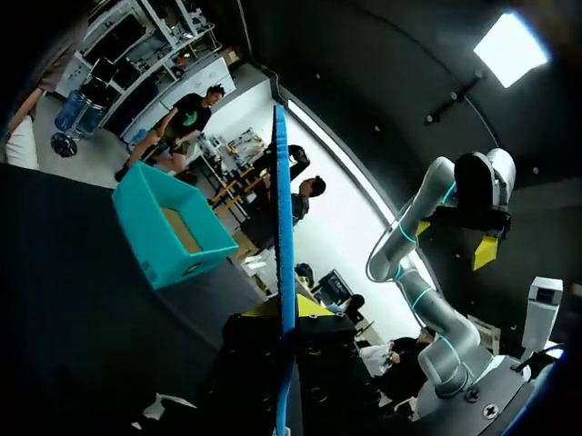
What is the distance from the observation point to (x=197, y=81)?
1.95 m

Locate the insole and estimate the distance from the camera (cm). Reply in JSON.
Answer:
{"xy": [284, 209], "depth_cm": 7.1}

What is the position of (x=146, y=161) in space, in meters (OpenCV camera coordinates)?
(-1.830, -0.788, 1.874)

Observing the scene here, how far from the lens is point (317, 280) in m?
3.19

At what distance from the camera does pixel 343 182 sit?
3307 millimetres

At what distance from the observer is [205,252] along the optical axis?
426mm

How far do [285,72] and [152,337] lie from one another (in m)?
4.20

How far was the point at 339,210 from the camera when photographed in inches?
128.87

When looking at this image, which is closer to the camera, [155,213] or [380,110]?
[155,213]

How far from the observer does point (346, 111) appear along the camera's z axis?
2904 millimetres

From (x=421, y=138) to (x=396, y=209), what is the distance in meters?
1.24

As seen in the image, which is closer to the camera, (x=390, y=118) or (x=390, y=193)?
(x=390, y=118)

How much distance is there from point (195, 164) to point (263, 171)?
166.3cm

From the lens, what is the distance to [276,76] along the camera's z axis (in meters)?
2.81

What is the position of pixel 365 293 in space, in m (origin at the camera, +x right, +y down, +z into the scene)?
(1.381, 1.305, 3.156)

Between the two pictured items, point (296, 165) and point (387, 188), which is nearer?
point (296, 165)

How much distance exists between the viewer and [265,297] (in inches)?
38.17

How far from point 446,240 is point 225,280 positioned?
379.6 cm
